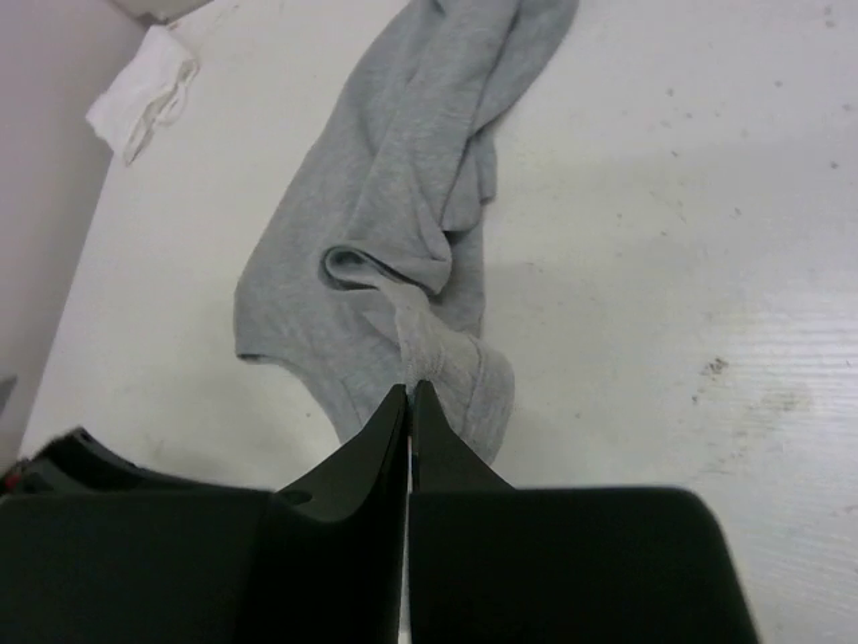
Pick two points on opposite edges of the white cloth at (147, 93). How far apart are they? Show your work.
Real size ≈ 15.8 cm
Edge pixels: (109, 145), (184, 44)
Apparent size = √((184 − 109)² + (145 − 44)²) = 126 px
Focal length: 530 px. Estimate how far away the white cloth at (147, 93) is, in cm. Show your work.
Distance from the camera = focal length × real size / apparent size = 530 × 15.8 / 126 = 66.5 cm
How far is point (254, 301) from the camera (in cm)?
44.1
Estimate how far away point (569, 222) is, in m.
0.306
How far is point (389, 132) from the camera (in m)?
0.383
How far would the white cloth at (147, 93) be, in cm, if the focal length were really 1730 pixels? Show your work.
Distance from the camera = focal length × real size / apparent size = 1730 × 15.8 / 126 = 216.9 cm
